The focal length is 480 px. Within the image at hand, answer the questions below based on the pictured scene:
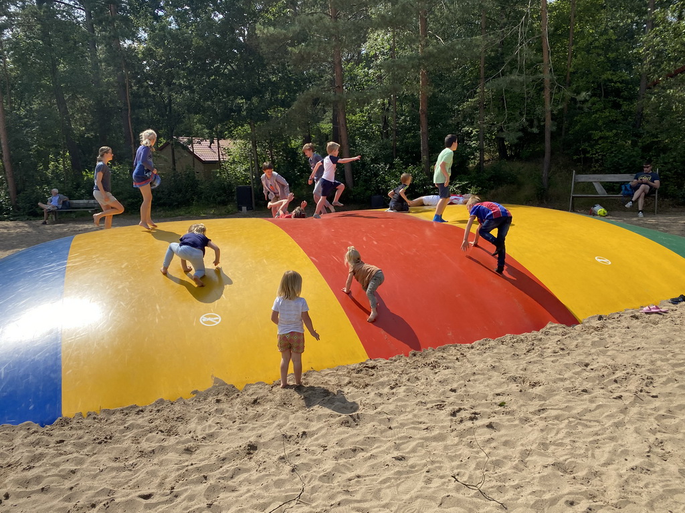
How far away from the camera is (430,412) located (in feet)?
14.4

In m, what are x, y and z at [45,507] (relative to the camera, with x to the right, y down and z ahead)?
(-2.03, 1.72, 3.29)

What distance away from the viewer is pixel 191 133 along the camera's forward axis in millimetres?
27656

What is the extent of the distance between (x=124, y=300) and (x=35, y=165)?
861 inches

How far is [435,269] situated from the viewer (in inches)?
268

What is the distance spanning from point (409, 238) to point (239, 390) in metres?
3.92

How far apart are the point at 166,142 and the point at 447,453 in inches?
1101

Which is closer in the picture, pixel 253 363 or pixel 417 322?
pixel 253 363

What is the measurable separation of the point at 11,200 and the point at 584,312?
22.8 m

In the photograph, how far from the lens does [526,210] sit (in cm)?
1029

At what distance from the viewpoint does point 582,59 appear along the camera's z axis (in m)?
21.0

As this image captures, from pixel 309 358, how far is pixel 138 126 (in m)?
25.5

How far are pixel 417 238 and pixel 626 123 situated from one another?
1773 cm

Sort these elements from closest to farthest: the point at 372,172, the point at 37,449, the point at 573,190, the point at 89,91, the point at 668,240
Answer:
the point at 37,449, the point at 668,240, the point at 573,190, the point at 372,172, the point at 89,91

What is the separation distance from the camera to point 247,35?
23.0 m

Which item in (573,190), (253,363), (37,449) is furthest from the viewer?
(573,190)

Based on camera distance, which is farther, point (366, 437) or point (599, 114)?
point (599, 114)

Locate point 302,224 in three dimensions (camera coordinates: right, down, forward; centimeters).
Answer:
(-67, -54, 806)

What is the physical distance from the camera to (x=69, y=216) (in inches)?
778

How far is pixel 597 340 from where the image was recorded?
586 cm

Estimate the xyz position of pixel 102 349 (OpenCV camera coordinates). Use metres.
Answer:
(-2.43, 0.94, 4.87)

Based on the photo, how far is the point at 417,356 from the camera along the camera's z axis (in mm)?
5445

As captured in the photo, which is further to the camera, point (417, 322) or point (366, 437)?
point (417, 322)
